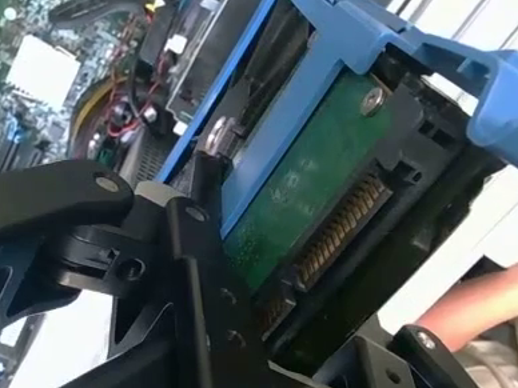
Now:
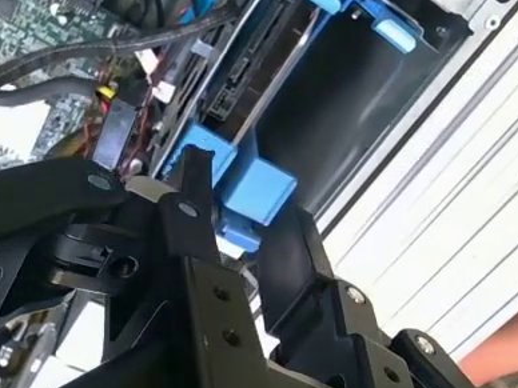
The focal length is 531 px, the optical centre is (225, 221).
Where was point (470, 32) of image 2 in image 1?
out of view
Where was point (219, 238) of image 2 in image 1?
hidden
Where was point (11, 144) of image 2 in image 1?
[45, 98]
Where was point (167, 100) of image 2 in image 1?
[180, 51]
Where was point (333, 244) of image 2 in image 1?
hidden
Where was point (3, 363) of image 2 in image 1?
hidden
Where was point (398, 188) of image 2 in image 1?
hidden
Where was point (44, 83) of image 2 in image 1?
[101, 8]
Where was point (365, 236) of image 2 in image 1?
hidden
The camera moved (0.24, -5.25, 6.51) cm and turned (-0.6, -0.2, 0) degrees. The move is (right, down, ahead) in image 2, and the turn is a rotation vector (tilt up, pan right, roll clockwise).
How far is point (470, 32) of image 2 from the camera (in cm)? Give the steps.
Same point in image 1: out of view, so can't triangulate
Depth ≈ 17.9 cm
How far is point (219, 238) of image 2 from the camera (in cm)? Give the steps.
Same point in image 1: hidden, so can't triangulate
Depth ≈ 23.9 cm
